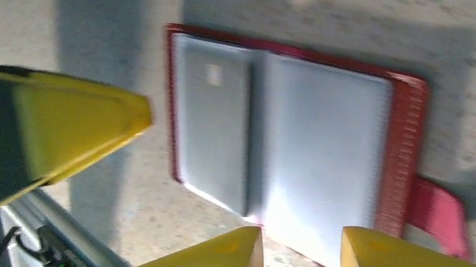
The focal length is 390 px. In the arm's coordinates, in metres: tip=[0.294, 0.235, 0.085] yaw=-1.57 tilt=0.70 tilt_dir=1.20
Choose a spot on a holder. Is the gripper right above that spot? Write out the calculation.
Holder: at (294, 152)
Spot straight below the gripper: (417, 159)
Offset right in the picture ≈ -0.057 m
Offset up in the picture ≈ -0.009 m
Picture right, in the arm's axes = (cos(yaw), sin(yaw)) = (cos(-1.57), sin(-1.57)) = (0.001, -1.000)
Picture up, in the arm's axes = (-sin(yaw), cos(yaw)) = (1.000, 0.001)
Move = offset right × picture right + offset up × picture up = -0.057 × (0.001, -1.000) + (-0.009) × (1.000, 0.001) = (-0.009, 0.057) m
New position = tip + move = (0.294, 0.235) + (-0.009, 0.057) = (0.285, 0.292) m
Distance to move = √((-0.009)² + 0.057²) = 0.058 m
Lined up (within 0.02 m)? 0.058 ≥ 0.02, so no
